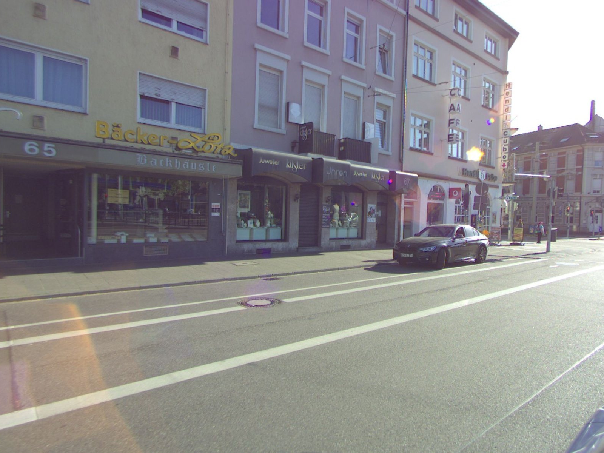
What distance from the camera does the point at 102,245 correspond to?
36.0 feet

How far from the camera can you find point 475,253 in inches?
535

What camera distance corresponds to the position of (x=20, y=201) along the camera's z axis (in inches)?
589

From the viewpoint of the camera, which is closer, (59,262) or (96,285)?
(96,285)

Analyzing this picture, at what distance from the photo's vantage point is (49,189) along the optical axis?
12.9m

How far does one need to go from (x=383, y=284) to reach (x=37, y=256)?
918 centimetres

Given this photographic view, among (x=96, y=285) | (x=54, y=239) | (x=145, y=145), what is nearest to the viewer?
(x=96, y=285)

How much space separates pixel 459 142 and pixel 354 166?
36.1 feet

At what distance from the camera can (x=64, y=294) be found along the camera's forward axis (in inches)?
293

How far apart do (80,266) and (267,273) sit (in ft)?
16.2

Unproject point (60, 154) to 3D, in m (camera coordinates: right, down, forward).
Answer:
(-5.67, -1.63, 8.95)

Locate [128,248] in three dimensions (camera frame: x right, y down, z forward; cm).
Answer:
(-521, 62, 1140)

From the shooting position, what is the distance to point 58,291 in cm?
738

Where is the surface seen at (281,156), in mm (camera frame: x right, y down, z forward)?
(-728, -2368, 13245)

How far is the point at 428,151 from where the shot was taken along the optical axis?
20780 millimetres

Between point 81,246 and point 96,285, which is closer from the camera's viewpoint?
point 96,285

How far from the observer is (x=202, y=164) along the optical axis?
36.7 feet

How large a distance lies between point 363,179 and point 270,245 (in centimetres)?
584

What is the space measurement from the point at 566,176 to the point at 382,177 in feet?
149

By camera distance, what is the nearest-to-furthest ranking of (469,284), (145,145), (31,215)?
(469,284), (145,145), (31,215)

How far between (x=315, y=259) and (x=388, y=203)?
26.6 feet

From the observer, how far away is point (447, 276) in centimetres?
1022

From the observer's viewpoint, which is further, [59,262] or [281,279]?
[59,262]
